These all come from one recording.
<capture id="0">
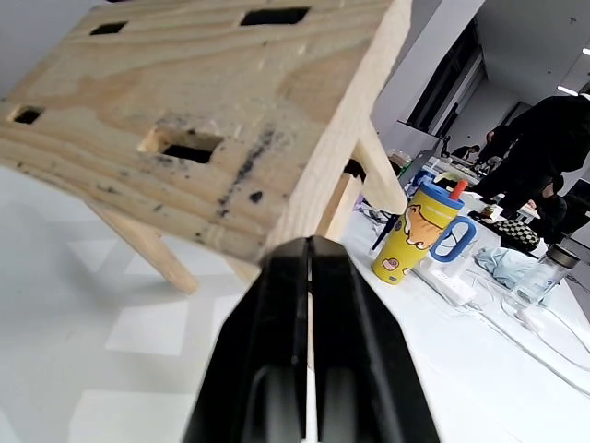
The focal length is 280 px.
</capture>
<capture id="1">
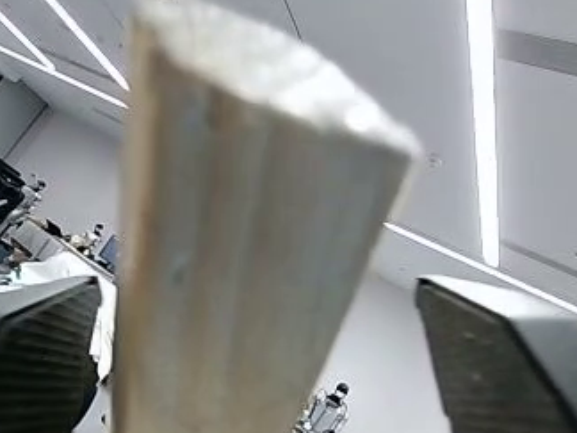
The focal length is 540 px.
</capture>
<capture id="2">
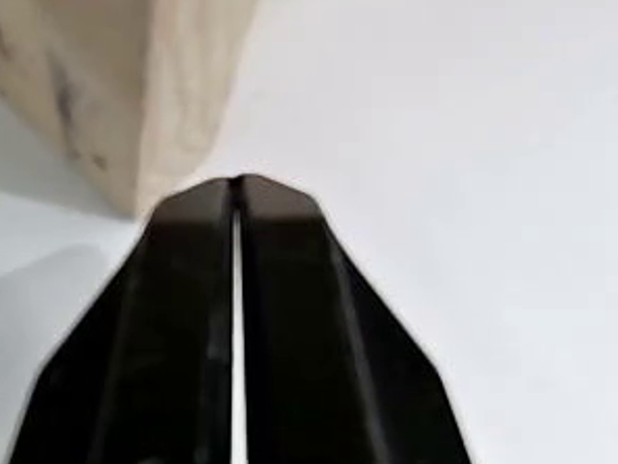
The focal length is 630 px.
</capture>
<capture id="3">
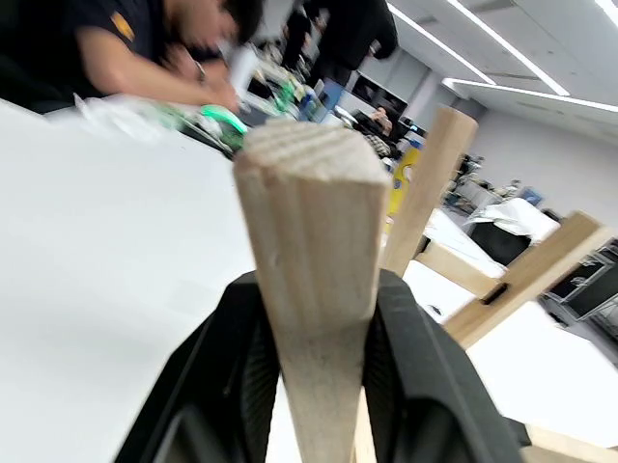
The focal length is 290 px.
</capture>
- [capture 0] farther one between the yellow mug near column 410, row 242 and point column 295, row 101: The yellow mug near column 410, row 242.
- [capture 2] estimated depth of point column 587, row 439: 156mm.
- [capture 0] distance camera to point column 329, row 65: 107mm.
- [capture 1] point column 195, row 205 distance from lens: 56mm.
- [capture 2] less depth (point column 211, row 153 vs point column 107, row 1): Point column 107, row 1.
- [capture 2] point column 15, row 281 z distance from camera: 125mm.
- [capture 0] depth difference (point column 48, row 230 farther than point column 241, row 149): 249mm.
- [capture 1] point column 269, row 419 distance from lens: 74mm.
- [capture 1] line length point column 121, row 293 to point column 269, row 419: 28mm.
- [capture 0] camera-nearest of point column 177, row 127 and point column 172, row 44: Point column 177, row 127.
